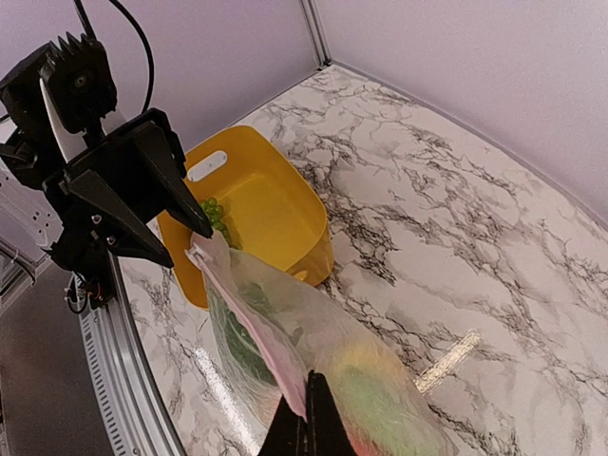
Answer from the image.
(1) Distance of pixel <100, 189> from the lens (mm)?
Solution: That's 167 mm.
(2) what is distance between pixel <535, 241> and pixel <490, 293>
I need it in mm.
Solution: They're about 114 mm apart.
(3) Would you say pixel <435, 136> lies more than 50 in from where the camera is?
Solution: No
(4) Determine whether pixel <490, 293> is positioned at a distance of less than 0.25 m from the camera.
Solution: No
